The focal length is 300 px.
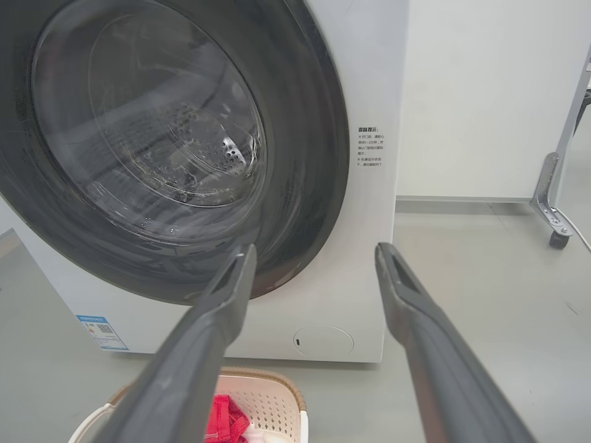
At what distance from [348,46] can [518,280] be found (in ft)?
2.601

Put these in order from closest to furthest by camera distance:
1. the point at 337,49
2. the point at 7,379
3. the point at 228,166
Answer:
1. the point at 337,49
2. the point at 228,166
3. the point at 7,379

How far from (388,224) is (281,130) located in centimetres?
19.1

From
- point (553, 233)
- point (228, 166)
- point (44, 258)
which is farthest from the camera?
point (553, 233)

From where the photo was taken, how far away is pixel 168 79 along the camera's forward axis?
15.69 inches

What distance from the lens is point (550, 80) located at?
786mm

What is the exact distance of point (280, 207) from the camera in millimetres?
404

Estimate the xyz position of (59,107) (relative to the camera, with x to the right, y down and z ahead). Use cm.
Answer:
(-30.6, -14.8, 42.2)

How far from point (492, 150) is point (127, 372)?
3.852ft

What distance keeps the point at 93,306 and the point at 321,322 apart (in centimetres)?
44.1

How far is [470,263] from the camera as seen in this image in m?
0.859

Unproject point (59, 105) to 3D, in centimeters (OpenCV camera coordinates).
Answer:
(-30.5, -15.0, 42.1)

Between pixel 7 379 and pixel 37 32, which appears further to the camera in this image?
pixel 7 379

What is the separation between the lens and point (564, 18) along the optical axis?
0.708 m

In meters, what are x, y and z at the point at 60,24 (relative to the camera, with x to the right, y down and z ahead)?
(-0.257, -0.216, 0.355)

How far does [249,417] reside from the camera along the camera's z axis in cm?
48.9

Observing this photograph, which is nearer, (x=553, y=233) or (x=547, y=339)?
(x=547, y=339)

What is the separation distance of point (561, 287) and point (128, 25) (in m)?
1.037

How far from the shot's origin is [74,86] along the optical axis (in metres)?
0.413

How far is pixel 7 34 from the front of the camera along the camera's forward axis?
1.171 feet

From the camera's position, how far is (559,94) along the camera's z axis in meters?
0.797

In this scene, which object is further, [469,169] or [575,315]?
[469,169]

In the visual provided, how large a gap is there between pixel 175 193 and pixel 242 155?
136 millimetres
